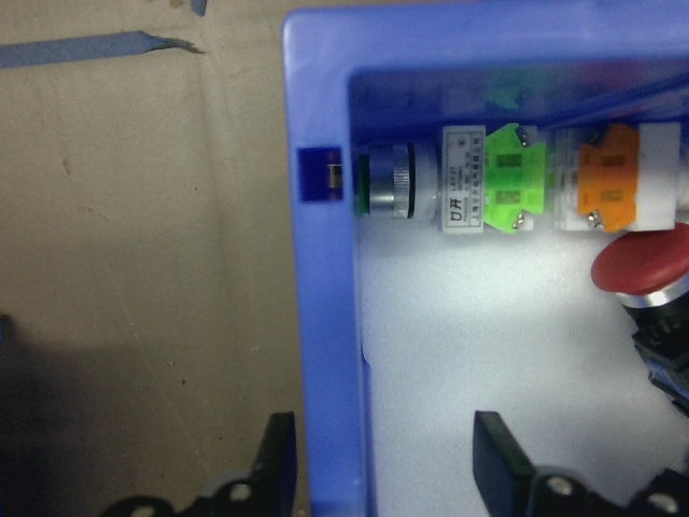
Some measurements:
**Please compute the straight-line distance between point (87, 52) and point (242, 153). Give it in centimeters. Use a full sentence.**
Measured in 3D, the distance from point (87, 52) to point (242, 153) is 8.1 centimeters.

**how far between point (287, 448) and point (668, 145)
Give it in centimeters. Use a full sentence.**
Taking depth into account, point (287, 448) and point (668, 145) are 15.7 centimeters apart.

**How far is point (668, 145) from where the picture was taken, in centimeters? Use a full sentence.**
The distance from the camera to point (668, 145) is 16.8 centimeters.

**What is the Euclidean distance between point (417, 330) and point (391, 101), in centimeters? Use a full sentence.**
A straight line from point (417, 330) to point (391, 101) would be 11.6 centimeters long.

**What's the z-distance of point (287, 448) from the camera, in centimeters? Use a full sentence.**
The scene depth at point (287, 448) is 13.4 centimeters.

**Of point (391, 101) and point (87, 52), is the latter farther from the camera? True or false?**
True.

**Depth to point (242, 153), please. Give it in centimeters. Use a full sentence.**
Point (242, 153) is at a depth of 22.5 centimeters.

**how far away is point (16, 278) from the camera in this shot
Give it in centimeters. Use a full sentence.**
The distance between the camera and point (16, 278) comes out to 23.8 centimeters.

